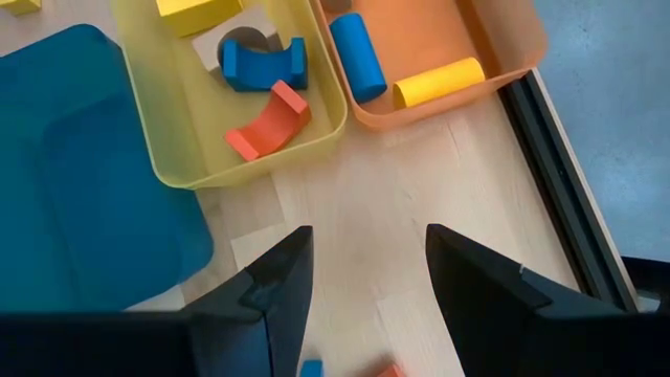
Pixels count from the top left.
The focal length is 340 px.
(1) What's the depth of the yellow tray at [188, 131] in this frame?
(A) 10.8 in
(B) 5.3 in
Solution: A
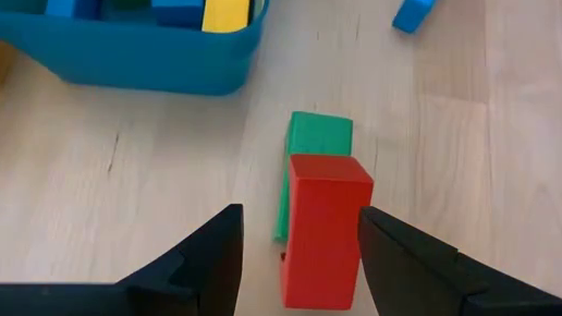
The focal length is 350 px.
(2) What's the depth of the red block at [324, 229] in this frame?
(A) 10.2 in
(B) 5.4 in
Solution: B
